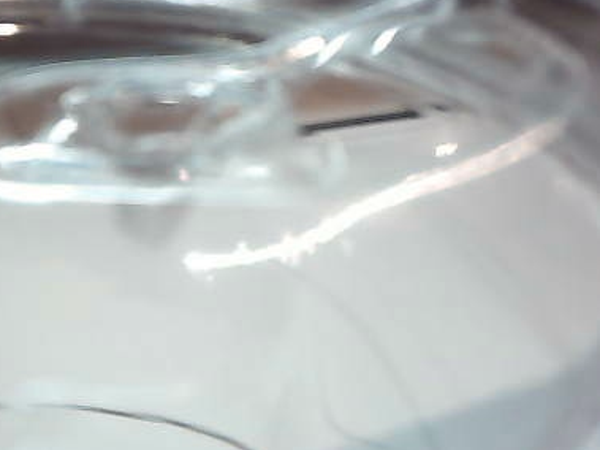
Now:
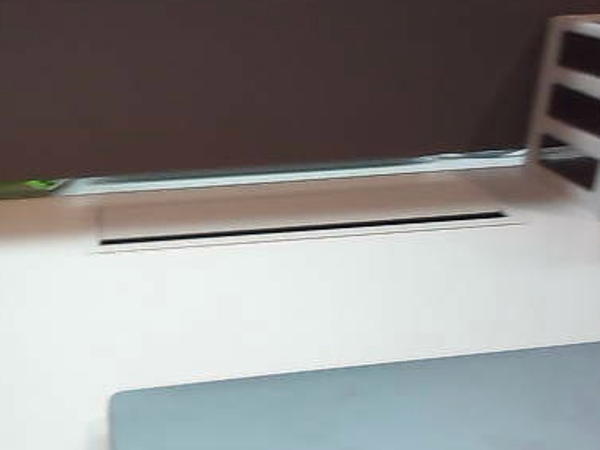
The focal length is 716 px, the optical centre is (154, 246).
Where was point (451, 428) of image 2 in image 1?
out of view
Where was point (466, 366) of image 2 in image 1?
out of view
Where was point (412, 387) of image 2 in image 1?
out of view
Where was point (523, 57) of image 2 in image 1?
out of view
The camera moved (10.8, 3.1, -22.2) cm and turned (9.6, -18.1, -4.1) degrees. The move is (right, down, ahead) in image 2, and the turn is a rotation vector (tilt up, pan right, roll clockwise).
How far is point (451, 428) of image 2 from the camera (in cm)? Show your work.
Match in image 1: out of view, so can't triangulate
Depth by eye ≈ 35.9 cm
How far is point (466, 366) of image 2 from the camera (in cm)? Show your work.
Match in image 1: out of view, so can't triangulate
Depth by eye ≈ 40.6 cm
